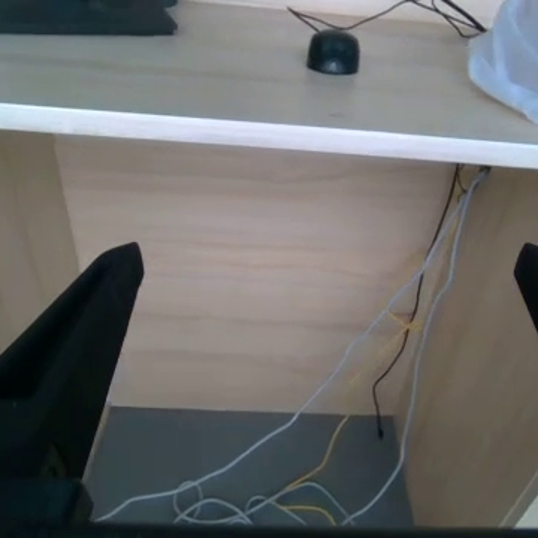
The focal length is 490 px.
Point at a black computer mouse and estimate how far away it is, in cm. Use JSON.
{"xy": [335, 47], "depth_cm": 46.9}
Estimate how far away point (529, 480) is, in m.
0.68
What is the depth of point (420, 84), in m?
0.47
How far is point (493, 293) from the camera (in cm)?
78.5
